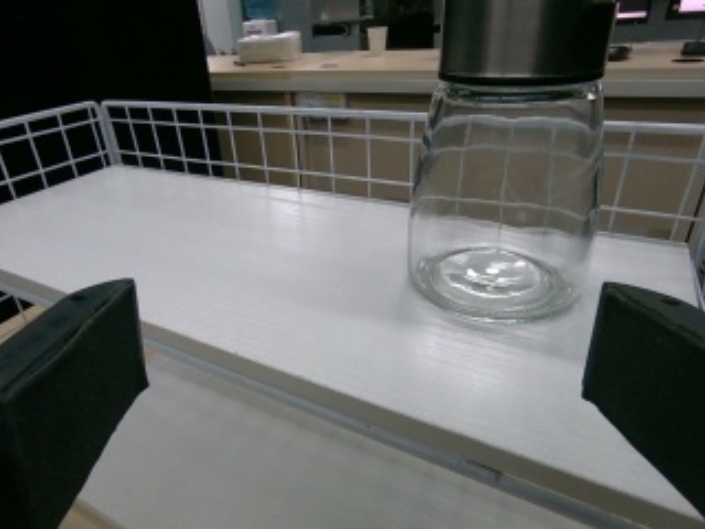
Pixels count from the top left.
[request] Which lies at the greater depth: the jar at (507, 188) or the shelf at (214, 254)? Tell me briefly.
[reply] I'd go with the shelf.
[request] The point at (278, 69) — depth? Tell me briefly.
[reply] Around 1.601 meters.
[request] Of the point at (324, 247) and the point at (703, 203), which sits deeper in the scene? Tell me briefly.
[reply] the point at (703, 203)
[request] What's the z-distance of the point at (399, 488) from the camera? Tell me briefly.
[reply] Around 0.327 meters.
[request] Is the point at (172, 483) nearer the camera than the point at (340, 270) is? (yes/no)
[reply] no
